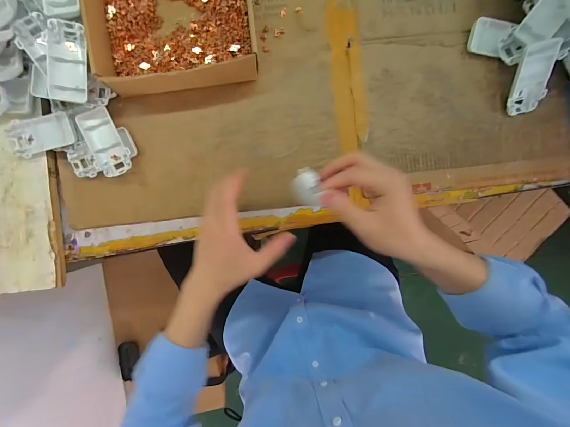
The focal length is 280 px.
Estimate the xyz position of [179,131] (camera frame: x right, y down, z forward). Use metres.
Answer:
(-0.162, -0.126, 0.428)

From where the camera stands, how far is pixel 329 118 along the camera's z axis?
0.425 metres

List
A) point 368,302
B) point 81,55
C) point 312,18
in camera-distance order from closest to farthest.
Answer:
point 81,55, point 312,18, point 368,302

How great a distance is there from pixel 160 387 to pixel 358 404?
0.783ft

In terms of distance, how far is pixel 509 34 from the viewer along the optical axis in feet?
1.354

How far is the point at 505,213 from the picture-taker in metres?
0.909

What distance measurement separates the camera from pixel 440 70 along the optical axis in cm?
43.9

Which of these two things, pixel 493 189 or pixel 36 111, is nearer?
pixel 36 111

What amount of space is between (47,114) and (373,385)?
581 mm

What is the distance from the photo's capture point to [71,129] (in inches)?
15.41

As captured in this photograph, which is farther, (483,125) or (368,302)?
(368,302)

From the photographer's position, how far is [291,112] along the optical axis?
0.426 metres

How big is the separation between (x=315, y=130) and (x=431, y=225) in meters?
0.705

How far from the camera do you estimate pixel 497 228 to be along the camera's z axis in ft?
2.996

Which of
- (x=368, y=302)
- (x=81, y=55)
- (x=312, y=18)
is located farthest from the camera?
(x=368, y=302)

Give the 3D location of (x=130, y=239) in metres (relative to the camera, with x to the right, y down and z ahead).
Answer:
(-0.243, 0.040, 0.429)

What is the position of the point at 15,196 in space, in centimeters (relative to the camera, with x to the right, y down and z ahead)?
(-39.8, -2.6, 39.6)

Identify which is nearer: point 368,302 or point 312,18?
point 312,18

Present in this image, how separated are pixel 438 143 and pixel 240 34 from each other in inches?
12.90

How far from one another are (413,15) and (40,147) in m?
0.574

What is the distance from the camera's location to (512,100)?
1.425 ft

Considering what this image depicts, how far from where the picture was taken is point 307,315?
492 millimetres

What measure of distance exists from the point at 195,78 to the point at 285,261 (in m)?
0.683
